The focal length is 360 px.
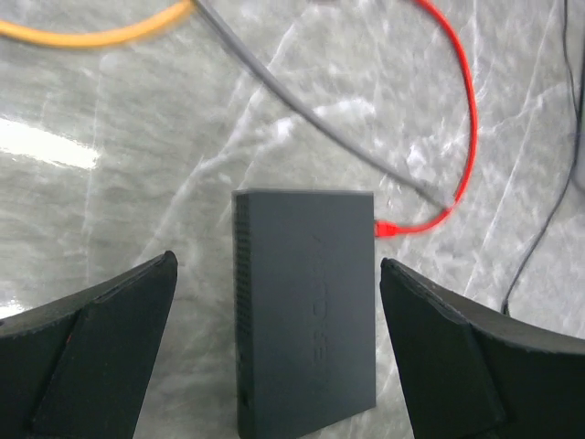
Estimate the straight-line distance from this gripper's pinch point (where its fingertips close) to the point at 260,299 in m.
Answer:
0.07

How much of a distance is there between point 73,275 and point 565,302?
0.58 meters

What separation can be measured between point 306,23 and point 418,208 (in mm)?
178

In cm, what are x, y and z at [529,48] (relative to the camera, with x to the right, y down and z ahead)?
(28.8, -21.0, 42.7)

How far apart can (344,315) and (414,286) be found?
0.468ft

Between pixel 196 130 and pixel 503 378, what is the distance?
0.20 metres

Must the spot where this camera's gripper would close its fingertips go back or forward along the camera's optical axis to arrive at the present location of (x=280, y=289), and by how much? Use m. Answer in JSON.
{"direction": "forward", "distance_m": 0.068}

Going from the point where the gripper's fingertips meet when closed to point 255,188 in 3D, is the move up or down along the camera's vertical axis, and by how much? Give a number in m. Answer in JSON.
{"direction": "up", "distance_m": 0.039}

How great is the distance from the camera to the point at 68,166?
0.18m

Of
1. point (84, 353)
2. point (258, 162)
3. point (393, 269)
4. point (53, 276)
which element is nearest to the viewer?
point (84, 353)

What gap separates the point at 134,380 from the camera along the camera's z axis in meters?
0.11

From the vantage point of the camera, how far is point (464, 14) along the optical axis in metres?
0.36

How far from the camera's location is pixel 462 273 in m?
0.36

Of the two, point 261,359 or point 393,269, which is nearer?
point 393,269

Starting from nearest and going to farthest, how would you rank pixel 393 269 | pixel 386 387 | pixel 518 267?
pixel 393 269 → pixel 386 387 → pixel 518 267

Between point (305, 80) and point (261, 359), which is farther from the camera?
point (305, 80)

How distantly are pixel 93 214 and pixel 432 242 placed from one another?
278mm

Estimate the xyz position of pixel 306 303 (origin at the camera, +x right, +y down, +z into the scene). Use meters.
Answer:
(0.010, 0.052, 0.228)

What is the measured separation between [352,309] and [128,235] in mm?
152

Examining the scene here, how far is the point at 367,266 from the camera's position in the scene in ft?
0.84

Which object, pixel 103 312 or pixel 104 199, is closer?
pixel 103 312

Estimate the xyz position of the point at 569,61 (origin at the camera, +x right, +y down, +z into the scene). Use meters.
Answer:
(0.380, -0.218, 0.483)

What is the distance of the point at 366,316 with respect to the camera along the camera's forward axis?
0.26 m

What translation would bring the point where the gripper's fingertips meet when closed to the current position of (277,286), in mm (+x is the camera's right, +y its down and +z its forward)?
(-2, 21, 67)

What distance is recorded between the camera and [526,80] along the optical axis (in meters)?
0.42

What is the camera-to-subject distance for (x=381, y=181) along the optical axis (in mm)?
297

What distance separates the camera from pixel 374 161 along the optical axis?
0.958 ft
